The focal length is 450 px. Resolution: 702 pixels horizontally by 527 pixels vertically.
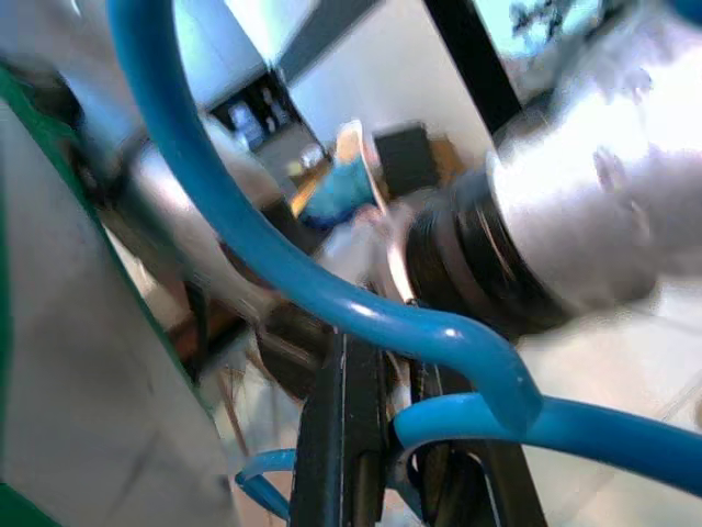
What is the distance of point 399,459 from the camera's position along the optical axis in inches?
2.80

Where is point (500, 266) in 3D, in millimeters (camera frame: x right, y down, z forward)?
(50, 3, 148)

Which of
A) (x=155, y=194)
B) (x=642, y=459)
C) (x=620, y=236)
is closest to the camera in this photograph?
(x=642, y=459)

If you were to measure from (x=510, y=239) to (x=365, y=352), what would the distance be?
0.084 meters

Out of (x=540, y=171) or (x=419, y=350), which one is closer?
(x=419, y=350)

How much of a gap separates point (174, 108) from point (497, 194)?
0.114 meters

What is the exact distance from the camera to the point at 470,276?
0.518ft

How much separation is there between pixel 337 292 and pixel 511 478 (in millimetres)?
36

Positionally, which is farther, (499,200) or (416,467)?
(499,200)

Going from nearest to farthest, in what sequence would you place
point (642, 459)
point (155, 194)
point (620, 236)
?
point (642, 459) → point (620, 236) → point (155, 194)

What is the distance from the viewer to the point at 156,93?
0.056 meters

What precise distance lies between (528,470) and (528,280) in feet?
0.296

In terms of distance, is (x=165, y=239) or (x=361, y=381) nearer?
(x=361, y=381)

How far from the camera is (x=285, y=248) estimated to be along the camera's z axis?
61 millimetres

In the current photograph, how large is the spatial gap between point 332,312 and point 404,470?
0.108 feet

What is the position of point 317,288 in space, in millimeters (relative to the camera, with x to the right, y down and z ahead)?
(-5, 4, 60)

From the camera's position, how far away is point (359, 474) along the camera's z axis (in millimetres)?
61

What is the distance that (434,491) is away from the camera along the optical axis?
70mm

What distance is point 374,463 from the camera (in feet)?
0.206

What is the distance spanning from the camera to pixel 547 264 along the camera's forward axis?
138 mm

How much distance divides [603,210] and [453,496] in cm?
9.2

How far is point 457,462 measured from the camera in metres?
0.067

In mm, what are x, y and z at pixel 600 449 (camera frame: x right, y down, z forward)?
(31, 24, 54)
